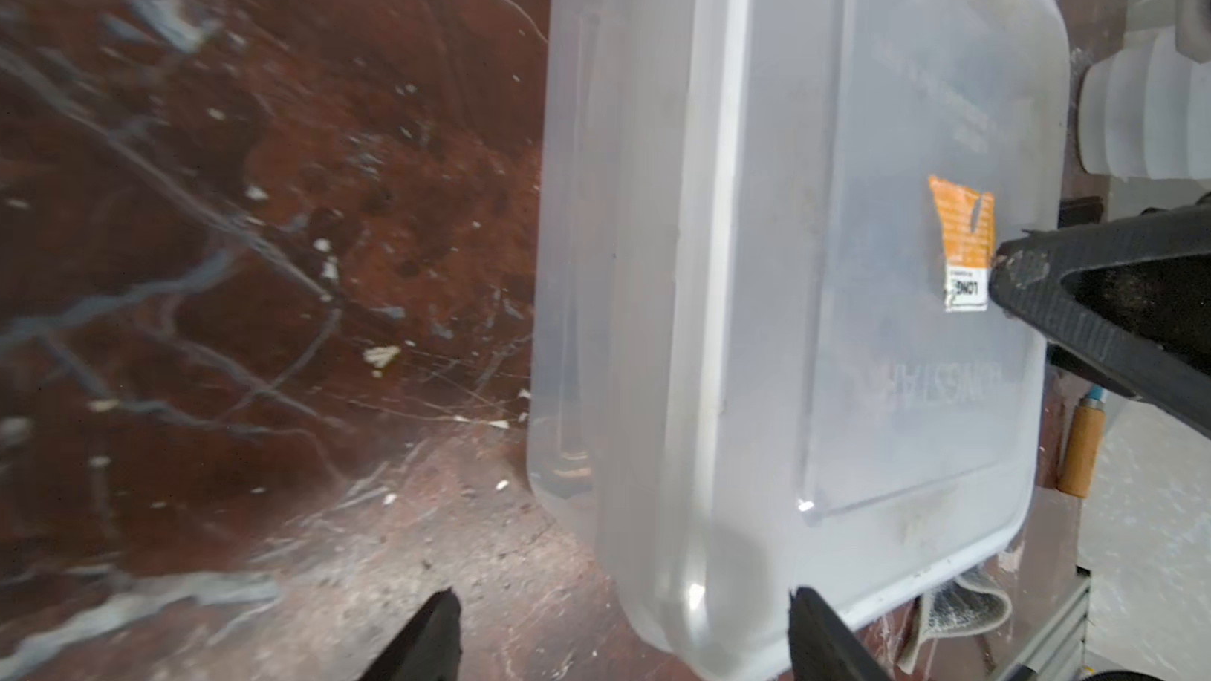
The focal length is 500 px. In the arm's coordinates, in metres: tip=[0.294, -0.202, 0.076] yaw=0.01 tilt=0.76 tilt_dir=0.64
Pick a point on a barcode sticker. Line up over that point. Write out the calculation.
Barcode sticker: at (965, 208)
Going straight down, the gripper lands at: (627, 617)
Error right in the image ~ 0.102 m
Error up in the image ~ 0.081 m
Image right, in the arm's axes = (cos(yaw), sin(yaw)) = (cos(0.01), sin(0.01)) = (1.000, 0.010)
Image up, in the arm's axes = (-sin(yaw), cos(yaw)) = (-0.010, 1.000)
Move = error right * image right + error up * image up = 0.102 * (1.000, 0.010) + 0.081 * (-0.010, 1.000) = (0.101, 0.082) m
Target = tip + move = (0.294, -0.202) + (0.101, 0.082) = (0.395, -0.120) m
Distance to move = sqrt(0.101**2 + 0.082**2) = 0.130 m
Lined up to begin with (within 0.02 m)? 0.130 >= 0.02, so no
